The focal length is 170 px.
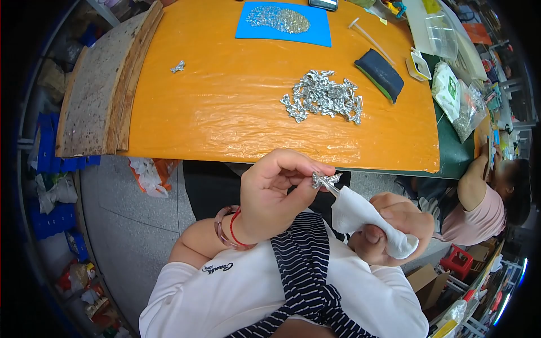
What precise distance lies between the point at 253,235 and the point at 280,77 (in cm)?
26.1

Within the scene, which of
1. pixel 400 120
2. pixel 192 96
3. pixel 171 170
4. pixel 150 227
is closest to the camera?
pixel 192 96

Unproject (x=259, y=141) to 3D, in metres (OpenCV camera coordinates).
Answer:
(-0.032, -0.040, 0.281)

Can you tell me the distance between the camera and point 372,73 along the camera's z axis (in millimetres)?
275

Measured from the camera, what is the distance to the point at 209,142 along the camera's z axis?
0.275m

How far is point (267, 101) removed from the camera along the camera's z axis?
283 mm

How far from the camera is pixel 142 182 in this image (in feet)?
1.999

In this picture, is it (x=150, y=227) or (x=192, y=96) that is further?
(x=150, y=227)

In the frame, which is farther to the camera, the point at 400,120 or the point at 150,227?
the point at 150,227

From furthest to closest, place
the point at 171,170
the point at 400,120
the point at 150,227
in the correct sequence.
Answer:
the point at 150,227
the point at 171,170
the point at 400,120

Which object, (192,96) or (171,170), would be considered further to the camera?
(171,170)

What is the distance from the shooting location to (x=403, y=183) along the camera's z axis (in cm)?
102.9

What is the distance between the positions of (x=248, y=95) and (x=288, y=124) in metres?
0.087

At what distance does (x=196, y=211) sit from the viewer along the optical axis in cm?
46.2

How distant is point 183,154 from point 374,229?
0.967 feet

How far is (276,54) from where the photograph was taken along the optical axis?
0.282m

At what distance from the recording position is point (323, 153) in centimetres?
29.0

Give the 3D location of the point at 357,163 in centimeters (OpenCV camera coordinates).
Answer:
(14.6, -0.5, 29.7)

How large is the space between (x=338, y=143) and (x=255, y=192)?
0.660 feet

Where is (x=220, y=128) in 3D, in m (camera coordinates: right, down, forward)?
(-0.098, -0.064, 0.277)

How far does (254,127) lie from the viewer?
281 mm

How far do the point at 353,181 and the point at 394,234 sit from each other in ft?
3.569

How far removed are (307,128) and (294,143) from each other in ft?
0.114
